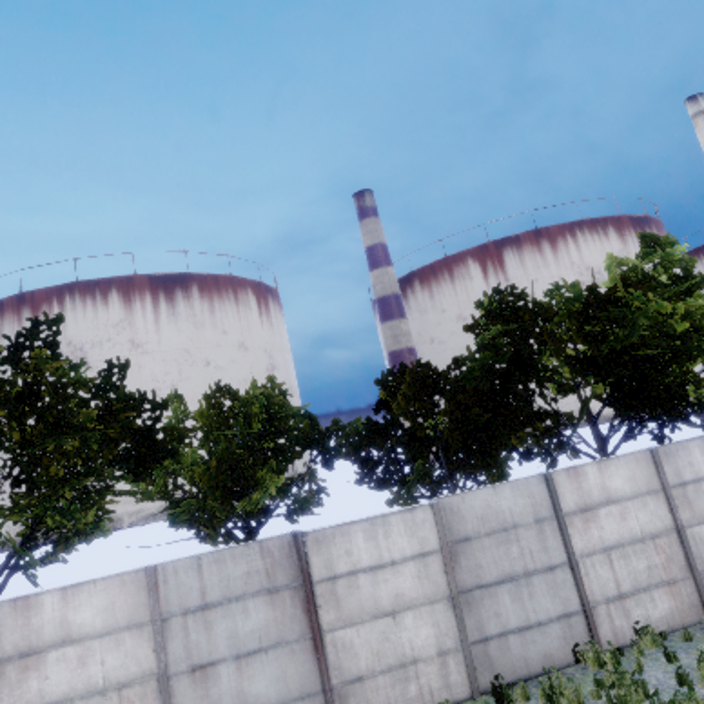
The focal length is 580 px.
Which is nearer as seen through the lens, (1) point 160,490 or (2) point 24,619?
(2) point 24,619

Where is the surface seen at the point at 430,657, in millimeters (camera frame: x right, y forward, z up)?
(1437, 12245, -5939)

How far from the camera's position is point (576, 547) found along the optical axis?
13.7 m

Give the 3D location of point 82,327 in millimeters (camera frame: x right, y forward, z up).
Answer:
(-34043, 69547, 3030)

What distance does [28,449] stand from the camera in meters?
11.3

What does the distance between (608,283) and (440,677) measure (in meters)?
17.3

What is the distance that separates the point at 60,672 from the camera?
10.3m

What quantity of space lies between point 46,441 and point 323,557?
246 inches

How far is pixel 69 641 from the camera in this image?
34.1 ft

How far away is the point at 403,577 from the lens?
40.3 ft

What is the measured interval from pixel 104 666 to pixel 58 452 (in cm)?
407

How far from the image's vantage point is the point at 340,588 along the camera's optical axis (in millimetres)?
11845

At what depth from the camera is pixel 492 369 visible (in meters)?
17.4

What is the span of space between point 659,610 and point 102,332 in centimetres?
6834

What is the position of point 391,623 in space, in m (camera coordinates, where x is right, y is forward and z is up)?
(0.66, 12.08, -5.26)

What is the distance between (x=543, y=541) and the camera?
1352cm

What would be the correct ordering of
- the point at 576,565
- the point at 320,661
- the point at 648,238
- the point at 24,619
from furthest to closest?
the point at 648,238, the point at 576,565, the point at 320,661, the point at 24,619

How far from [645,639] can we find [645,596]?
982 millimetres

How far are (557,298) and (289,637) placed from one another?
13591 mm

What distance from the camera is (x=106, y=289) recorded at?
234ft

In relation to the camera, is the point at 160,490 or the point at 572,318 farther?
the point at 160,490

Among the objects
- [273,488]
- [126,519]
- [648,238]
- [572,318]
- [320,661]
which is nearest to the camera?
[320,661]

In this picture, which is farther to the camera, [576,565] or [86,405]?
[86,405]
